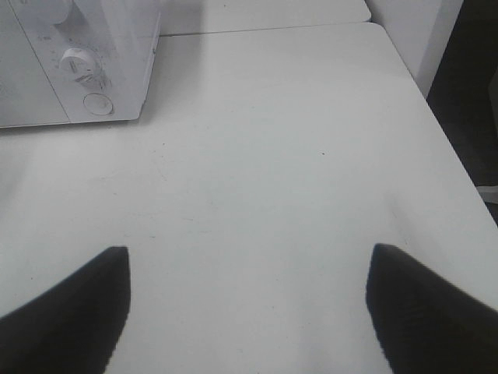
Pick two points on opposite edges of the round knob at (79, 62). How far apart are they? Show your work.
Physical span ≈ 3.2 cm
Edge pixels: (79, 48), (79, 77)
Span in pixels = 77 - 48 = 29 px
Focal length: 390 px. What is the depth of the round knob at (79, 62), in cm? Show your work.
Distance = focal length · physical span / span in pixels = 390 · 3.2 / 29 = 43.0 cm
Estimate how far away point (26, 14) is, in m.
0.413
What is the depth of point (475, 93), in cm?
171.4
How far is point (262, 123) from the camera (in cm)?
53.7
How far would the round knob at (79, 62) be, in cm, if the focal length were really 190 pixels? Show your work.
Distance = focal length · physical span / span in pixels = 190 · 3.2 / 29 = 21.0 cm
